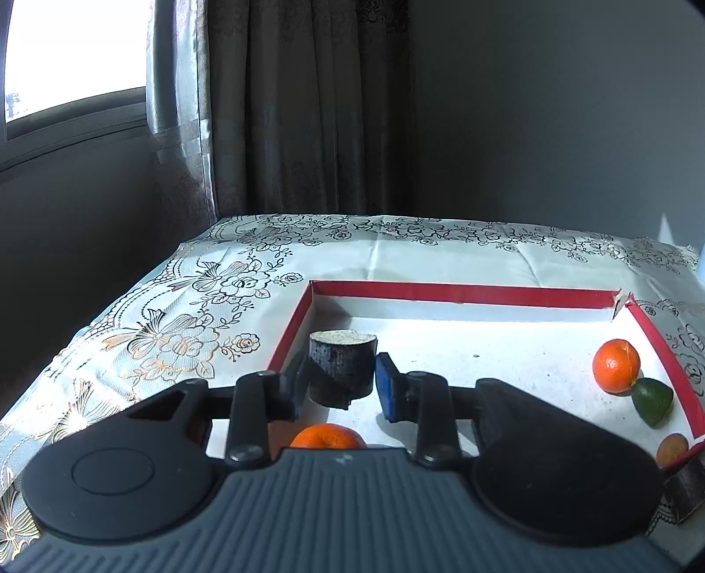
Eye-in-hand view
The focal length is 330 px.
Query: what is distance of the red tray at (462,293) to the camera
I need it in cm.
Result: 26.6
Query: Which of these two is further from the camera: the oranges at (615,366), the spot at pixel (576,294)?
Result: spot at pixel (576,294)
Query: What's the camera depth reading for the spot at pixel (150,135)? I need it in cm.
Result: 52.7
